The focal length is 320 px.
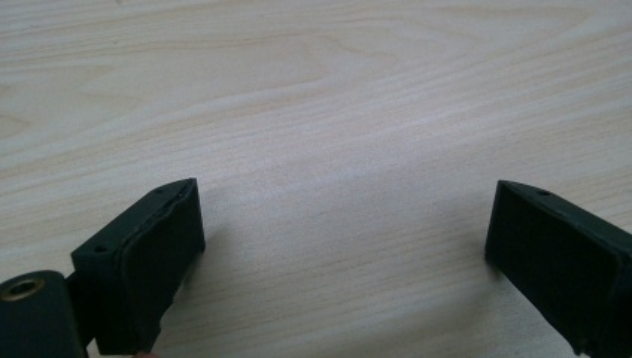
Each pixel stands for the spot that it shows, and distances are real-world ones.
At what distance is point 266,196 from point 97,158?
6.5cm

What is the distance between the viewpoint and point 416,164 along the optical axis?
115mm

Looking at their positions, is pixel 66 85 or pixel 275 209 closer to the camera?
pixel 275 209

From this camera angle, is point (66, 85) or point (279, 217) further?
point (66, 85)

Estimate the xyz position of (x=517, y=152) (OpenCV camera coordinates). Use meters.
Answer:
(0.073, -0.009, 0.116)

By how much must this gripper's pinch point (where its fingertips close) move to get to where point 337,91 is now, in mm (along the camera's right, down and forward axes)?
(-1, -42, 16)

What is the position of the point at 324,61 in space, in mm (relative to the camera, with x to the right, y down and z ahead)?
(3, -50, 137)

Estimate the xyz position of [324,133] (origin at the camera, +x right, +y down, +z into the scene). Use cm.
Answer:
(0.3, -1.7, 12.1)

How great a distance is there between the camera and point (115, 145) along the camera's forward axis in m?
0.120

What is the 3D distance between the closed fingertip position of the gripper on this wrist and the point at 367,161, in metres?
0.016

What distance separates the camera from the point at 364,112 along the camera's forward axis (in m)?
0.125

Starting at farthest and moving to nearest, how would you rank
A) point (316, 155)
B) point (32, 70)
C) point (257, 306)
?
1. point (32, 70)
2. point (316, 155)
3. point (257, 306)

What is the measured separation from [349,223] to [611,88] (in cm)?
12.1

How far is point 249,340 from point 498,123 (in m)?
0.115

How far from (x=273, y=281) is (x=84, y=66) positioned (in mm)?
124

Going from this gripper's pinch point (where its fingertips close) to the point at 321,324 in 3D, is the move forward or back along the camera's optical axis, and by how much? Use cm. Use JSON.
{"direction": "back", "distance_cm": 2.1}

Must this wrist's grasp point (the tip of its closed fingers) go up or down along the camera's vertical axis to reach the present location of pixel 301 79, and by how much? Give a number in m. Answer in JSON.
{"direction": "up", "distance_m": 0.048}

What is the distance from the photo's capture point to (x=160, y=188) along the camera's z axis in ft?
0.271

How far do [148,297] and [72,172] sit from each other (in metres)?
0.077

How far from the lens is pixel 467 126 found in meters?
0.122

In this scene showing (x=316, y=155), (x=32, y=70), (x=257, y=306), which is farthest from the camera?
(x=32, y=70)

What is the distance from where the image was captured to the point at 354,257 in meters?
0.101

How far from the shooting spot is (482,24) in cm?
14.6

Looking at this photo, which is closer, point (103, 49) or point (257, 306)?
point (257, 306)

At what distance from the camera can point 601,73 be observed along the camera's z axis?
5.20 inches

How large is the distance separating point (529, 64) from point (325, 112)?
9.0 centimetres

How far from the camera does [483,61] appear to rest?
0.447 feet
